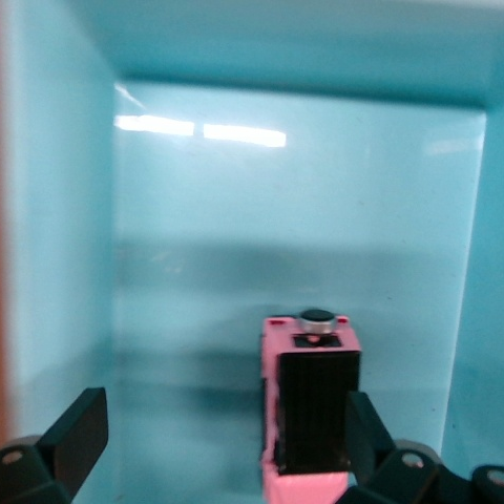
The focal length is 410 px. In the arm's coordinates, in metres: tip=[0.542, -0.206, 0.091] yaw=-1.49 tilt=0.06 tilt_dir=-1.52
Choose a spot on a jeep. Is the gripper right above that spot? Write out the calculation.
Jeep: at (309, 408)
Going straight down, the gripper lands at: (228, 331)
Gap right in the picture ~ 0.040 m
Gap up in the picture ~ -0.026 m
Picture right, in the arm's axes = (cos(yaw), sin(yaw)) = (cos(-1.49), sin(-1.49)) = (0.081, -0.997)
Picture up, in the arm's axes = (-sin(yaw), cos(yaw)) = (0.997, 0.081)
Move = gap right * picture right + gap up * picture up = 0.040 * (0.081, -0.997) + (-0.026) * (0.997, 0.081) = (-0.023, -0.042) m
New position = tip + move = (0.542, -0.206) + (-0.023, -0.042) = (0.519, -0.248) m
Distance to move = sqrt((-0.023)**2 + (-0.042)**2) = 0.048 m
Lined up (within 0.02 m)? 0.048 >= 0.02, so no
